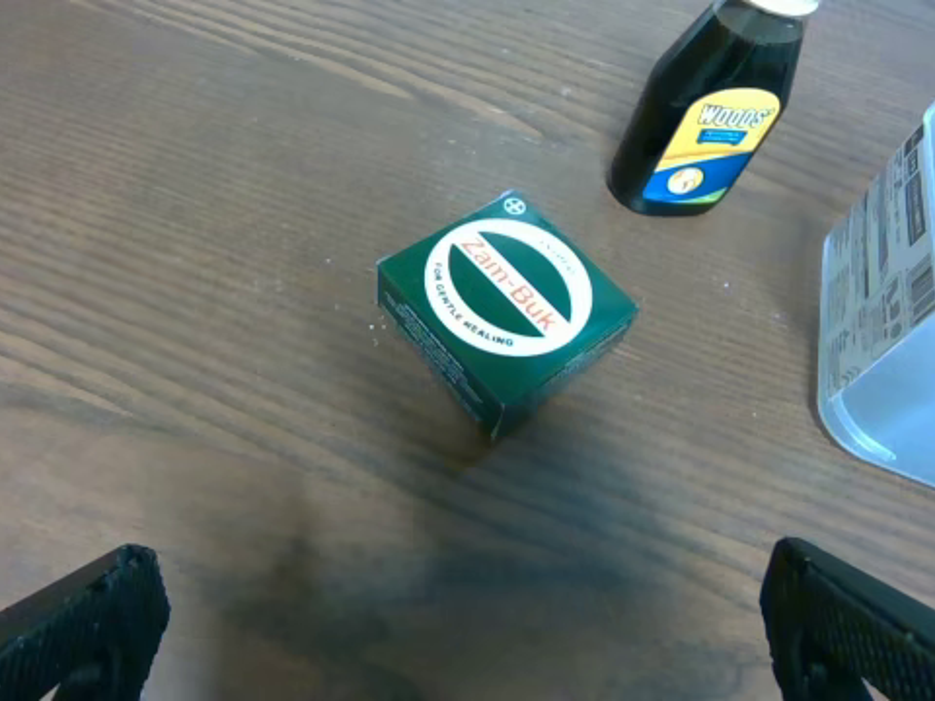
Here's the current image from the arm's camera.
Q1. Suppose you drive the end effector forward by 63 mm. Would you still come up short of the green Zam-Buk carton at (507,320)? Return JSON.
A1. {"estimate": true}

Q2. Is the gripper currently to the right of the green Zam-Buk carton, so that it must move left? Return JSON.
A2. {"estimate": false}

